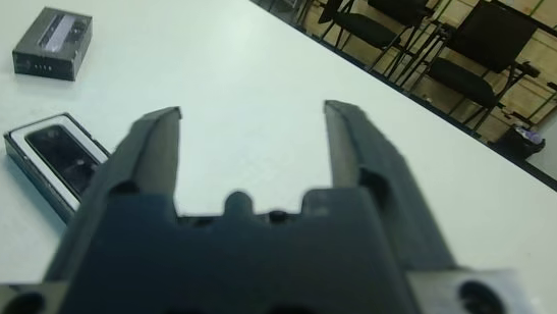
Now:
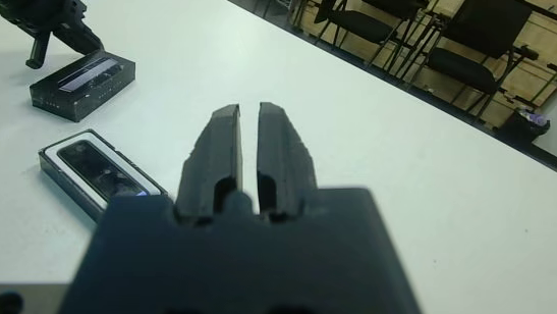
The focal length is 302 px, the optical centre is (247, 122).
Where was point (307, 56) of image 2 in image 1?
[309, 54]
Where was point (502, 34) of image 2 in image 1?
[505, 48]
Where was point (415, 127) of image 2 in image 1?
[418, 137]
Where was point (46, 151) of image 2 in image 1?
[12, 134]
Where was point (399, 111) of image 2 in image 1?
[402, 119]
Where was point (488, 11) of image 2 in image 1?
[493, 25]
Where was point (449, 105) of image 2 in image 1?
[446, 116]
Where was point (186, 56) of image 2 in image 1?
[183, 43]
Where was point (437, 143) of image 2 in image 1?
[439, 155]
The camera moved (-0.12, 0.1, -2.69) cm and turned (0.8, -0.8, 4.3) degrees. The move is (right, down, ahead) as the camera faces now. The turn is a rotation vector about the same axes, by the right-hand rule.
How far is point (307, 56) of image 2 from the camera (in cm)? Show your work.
In image 1: (309, 54)
Lens distortion: small
Corrected for the turn = (309, 54) rotated by (-0.8, 0.8, -4.3) degrees = (308, 54)
Parallax in y = 54 - 56 = -2 px, too small to triangulate
Depth by eye ≈ 63.3 cm
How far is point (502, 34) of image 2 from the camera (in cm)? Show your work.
In image 1: (505, 48)
Lens distortion: small
Corrected for the turn = (505, 48) rotated by (-0.8, 0.8, -4.3) degrees = (505, 32)
Parallax in x = 505 - 502 = 3 px, too small to triangulate
Depth by eye ≈ 205.1 cm
